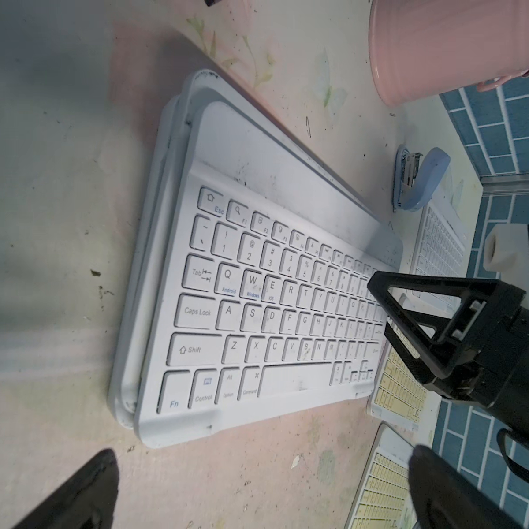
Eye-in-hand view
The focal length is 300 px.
Question: I need to point straight at the small blue stapler at (417, 179). How much left/right, how much up/down?
a. left: 155 millimetres / down: 40 millimetres
b. right: 155 millimetres / up: 40 millimetres
c. left: 155 millimetres / up: 40 millimetres
d. right: 155 millimetres / down: 40 millimetres
Answer: b.

Question: Depth to the small blue stapler at (417, 179), please.
a. 975 millimetres
b. 442 millimetres
c. 656 millimetres
d. 298 millimetres
Answer: d.

